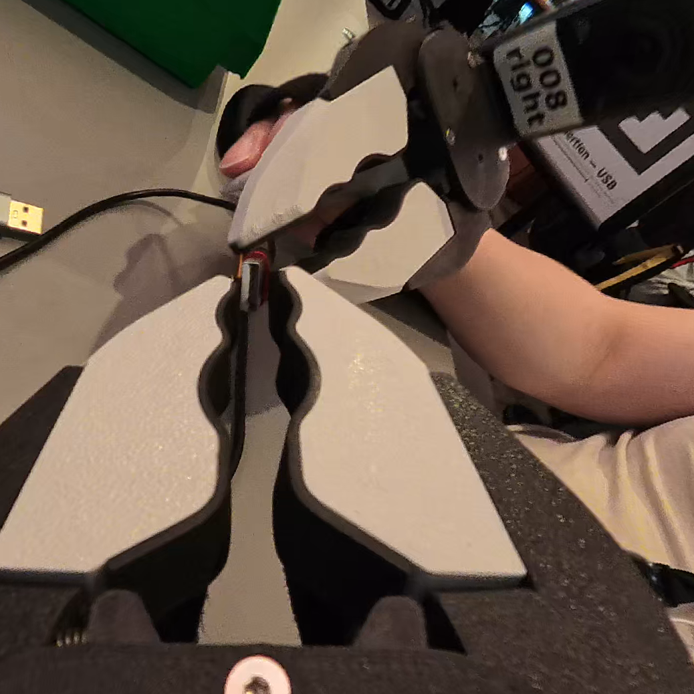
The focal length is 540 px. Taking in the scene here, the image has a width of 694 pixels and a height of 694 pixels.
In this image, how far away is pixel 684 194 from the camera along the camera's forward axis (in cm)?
156.3

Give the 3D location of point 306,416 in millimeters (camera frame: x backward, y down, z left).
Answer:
(-86, 10, 7)

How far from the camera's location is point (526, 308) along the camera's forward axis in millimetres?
378

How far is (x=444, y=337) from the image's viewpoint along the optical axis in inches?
14.94

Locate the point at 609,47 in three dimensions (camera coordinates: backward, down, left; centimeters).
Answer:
(-19.5, -10.3, -8.7)

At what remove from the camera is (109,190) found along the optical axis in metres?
0.235

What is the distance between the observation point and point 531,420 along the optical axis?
0.475 m

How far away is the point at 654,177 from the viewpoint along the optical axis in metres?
0.726

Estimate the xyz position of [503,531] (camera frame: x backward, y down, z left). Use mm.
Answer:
(-74, 23, -19)

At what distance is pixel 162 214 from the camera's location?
0.822 ft

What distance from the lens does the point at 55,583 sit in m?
0.059

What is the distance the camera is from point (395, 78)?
0.189 m
